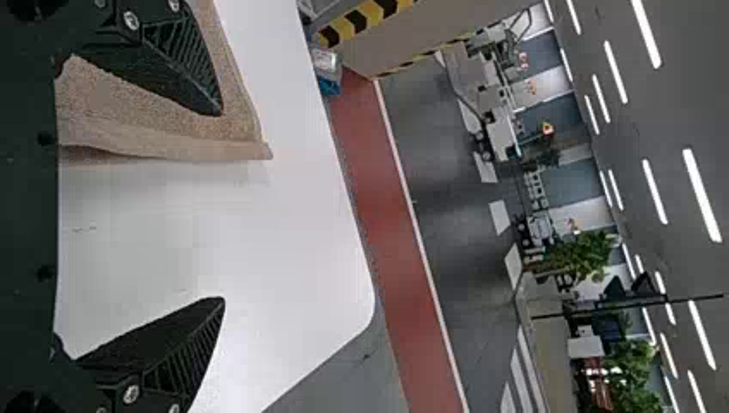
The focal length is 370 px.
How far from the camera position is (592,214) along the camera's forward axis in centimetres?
1223.5

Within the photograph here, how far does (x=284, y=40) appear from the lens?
0.400 metres

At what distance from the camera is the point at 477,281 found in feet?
13.932

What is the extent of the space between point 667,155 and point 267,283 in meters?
7.209

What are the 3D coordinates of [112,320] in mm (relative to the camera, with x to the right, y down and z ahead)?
(-131, 59, 189)

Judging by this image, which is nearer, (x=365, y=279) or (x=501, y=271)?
(x=365, y=279)

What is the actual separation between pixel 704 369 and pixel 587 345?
136.18 inches

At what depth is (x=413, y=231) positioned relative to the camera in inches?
117.85

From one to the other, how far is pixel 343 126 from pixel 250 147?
2166 millimetres

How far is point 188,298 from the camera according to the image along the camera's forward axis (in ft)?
0.749

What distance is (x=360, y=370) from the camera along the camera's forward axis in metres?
1.790

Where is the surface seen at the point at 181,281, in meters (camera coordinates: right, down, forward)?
(-0.115, 0.047, 0.227)

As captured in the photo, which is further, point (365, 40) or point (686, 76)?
point (686, 76)

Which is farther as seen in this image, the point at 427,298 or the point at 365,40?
the point at 427,298

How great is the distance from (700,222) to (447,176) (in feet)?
12.549

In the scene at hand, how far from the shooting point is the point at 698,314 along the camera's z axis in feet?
21.095

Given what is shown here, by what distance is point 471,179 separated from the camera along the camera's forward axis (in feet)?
18.312

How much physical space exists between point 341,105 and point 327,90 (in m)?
0.351

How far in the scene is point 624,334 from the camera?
1041.8 cm

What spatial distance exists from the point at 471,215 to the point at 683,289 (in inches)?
204.49

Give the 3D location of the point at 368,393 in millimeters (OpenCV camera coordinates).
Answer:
(-6, 915, 1806)

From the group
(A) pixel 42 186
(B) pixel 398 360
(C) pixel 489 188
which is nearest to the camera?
(A) pixel 42 186

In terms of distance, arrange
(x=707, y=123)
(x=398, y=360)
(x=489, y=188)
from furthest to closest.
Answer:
(x=489, y=188), (x=707, y=123), (x=398, y=360)
